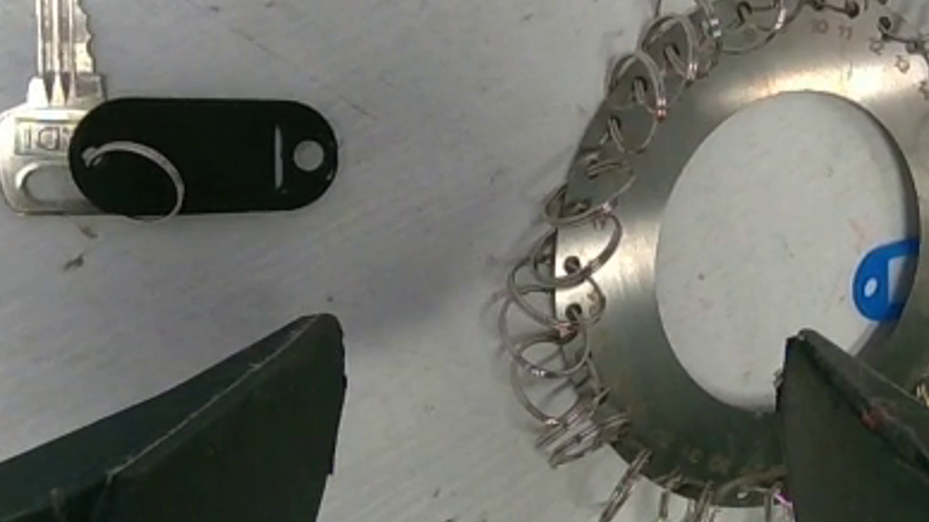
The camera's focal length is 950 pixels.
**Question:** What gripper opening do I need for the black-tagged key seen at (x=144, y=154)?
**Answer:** 2.1 cm

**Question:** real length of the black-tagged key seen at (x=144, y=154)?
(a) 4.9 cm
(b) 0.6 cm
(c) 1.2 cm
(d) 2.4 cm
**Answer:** a

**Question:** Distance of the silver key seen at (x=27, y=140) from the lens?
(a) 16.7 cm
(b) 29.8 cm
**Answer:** a

